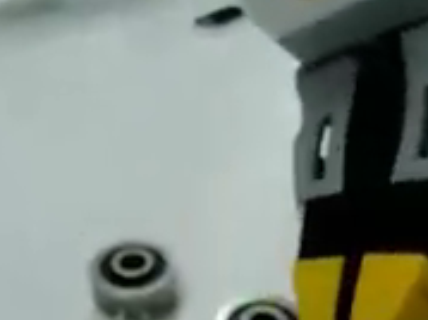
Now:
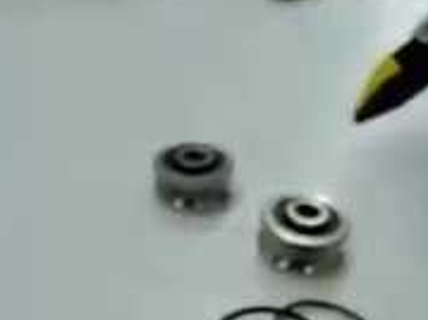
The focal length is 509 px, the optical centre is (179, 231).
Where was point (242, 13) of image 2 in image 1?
[170, 45]
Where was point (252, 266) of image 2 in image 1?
out of view
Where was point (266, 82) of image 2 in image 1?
[203, 136]
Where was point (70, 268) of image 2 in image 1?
out of view
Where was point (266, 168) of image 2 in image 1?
[212, 253]
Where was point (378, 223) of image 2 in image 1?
hidden
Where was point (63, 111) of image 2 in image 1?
out of view
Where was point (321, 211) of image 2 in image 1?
out of view
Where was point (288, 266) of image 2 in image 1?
out of view
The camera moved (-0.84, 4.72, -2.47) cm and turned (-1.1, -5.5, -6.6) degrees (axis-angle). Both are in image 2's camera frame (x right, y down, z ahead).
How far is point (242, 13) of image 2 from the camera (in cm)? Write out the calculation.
In image 1: (170, 45)
Lens distortion: too large to triangulate
Depth ≈ 58.8 cm
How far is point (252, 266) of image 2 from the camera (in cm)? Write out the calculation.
In image 1: out of view, so can't triangulate
Depth ≈ 22.8 cm
